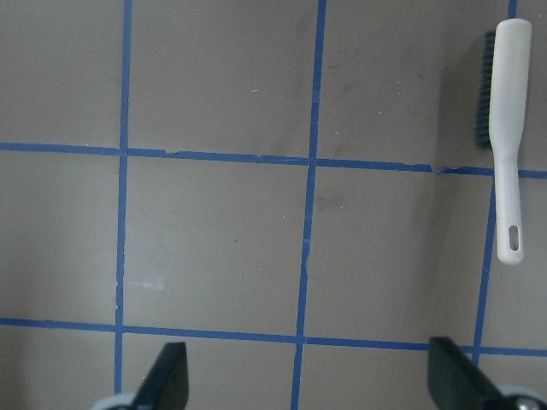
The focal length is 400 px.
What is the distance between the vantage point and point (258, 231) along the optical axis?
521 millimetres

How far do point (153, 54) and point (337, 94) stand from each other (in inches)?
9.33

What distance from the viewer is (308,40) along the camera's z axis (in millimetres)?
495

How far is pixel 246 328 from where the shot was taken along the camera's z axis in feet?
1.75

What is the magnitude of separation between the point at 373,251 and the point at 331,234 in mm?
61

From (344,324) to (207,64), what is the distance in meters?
0.38

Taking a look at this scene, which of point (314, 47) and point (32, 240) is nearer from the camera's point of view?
point (314, 47)

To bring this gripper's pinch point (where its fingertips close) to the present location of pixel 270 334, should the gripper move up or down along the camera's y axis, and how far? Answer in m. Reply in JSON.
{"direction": "down", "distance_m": 0.115}

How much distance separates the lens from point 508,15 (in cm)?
48.7

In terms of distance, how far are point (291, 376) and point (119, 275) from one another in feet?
0.89

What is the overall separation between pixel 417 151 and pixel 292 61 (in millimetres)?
195

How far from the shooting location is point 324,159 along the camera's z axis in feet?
1.67

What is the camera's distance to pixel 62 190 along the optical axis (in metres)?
0.52

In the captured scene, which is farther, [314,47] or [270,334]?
[270,334]

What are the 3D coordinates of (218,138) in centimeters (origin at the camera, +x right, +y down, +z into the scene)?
(-7.2, -8.7, 51.0)

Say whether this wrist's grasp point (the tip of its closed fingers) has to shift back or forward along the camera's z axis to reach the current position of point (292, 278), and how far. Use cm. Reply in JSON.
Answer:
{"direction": "forward", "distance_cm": 36.6}

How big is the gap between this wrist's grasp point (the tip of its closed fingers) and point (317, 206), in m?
0.36

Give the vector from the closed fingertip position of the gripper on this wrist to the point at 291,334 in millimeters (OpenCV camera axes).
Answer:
(10, 115, 374)

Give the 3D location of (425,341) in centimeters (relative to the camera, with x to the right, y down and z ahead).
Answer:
(20.2, 18.1, 53.2)

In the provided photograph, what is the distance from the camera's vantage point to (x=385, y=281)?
1.722ft

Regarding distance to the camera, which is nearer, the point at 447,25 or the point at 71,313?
the point at 447,25

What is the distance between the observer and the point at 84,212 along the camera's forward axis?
1.714 feet

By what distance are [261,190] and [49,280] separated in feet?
1.02

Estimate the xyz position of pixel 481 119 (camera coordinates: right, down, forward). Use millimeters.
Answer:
(261, -110, 500)

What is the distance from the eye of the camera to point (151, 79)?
50.3 cm
